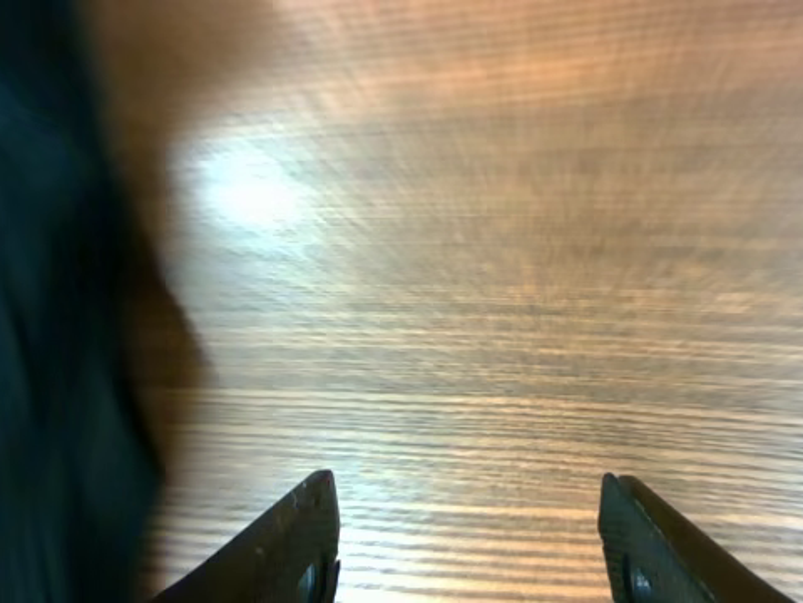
the black fabric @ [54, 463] lateral position vs fingertips - 5.5 inches left
the black fabric distance along gripper axis - 2.5 inches
